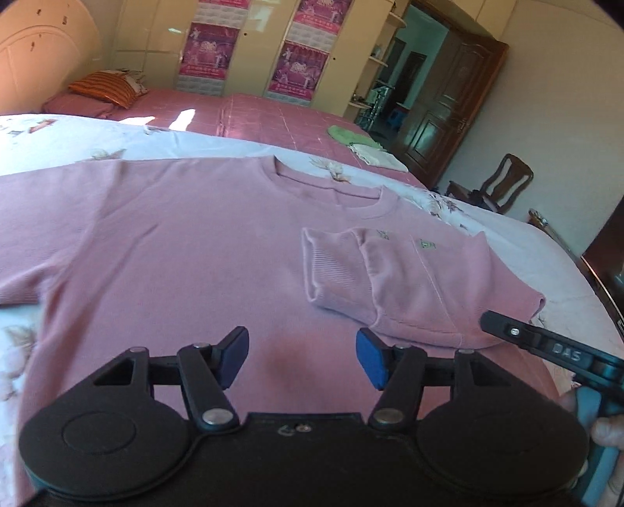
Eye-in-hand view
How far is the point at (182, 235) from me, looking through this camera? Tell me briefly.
Roughly 21 centimetres.

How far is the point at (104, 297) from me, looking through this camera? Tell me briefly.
Roughly 15 centimetres.

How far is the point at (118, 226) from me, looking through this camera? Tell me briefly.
Roughly 19 centimetres.

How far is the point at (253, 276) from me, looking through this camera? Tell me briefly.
Roughly 21 centimetres.

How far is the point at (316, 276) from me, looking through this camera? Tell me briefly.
Roughly 23 centimetres.

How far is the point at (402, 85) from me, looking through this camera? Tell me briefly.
Roughly 469 centimetres.

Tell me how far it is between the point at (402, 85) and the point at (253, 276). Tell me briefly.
Straight line: 601 centimetres.

